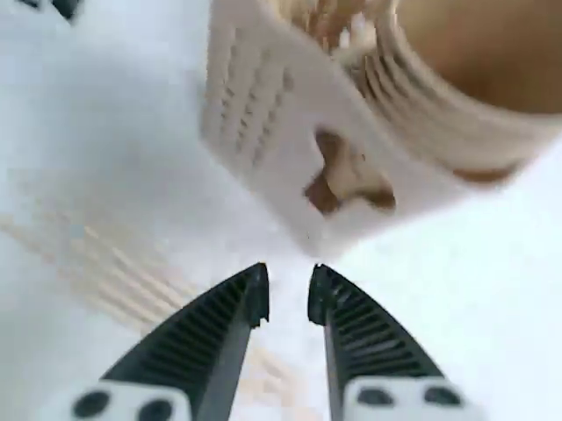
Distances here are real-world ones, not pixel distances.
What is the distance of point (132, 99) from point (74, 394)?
20.8 centimetres

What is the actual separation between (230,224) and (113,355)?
0.103m

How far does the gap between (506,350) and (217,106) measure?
24.9 centimetres

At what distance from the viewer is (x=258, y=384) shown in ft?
0.795

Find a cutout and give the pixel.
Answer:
[338,180]

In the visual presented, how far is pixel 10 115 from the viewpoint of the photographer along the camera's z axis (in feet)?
0.755

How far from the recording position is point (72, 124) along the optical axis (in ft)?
0.775

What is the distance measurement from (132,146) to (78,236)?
0.062m

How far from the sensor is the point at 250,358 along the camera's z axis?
0.796ft

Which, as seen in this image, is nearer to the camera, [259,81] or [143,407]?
[143,407]

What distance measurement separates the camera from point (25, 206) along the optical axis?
0.226m

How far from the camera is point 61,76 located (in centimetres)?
23.8

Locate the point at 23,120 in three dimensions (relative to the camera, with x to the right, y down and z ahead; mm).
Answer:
(-155, -53, 231)

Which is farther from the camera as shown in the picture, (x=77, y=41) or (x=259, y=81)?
(x=77, y=41)

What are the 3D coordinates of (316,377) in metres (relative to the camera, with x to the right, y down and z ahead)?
(0.016, 0.104, 0.247)

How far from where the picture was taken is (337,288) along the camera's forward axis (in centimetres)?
11.9

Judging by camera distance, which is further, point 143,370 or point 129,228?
point 129,228

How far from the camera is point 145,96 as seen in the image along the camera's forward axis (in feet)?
0.813
